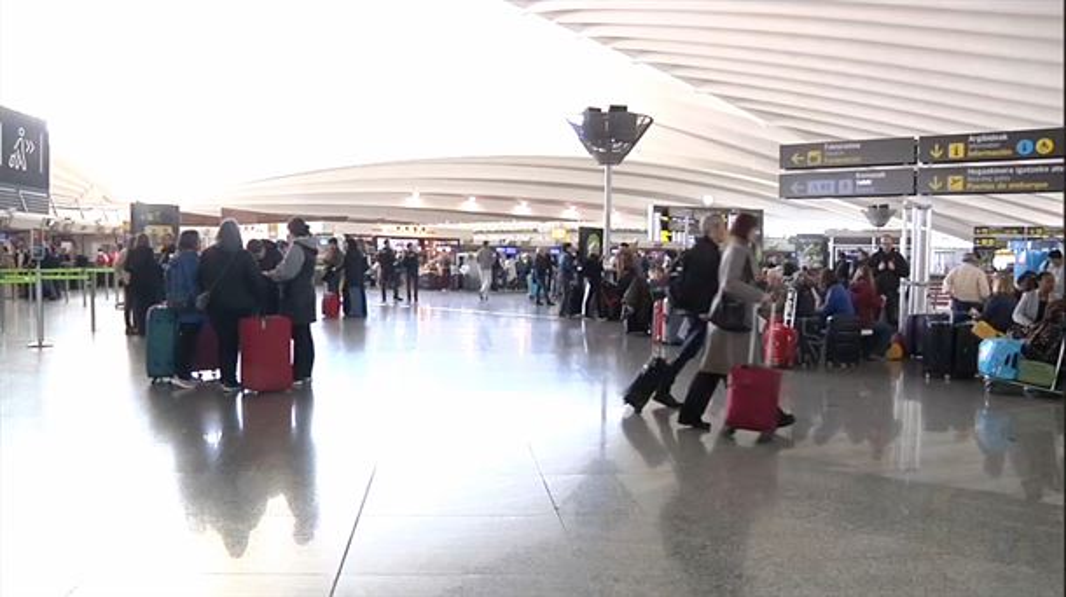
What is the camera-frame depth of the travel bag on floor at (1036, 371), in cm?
917.2
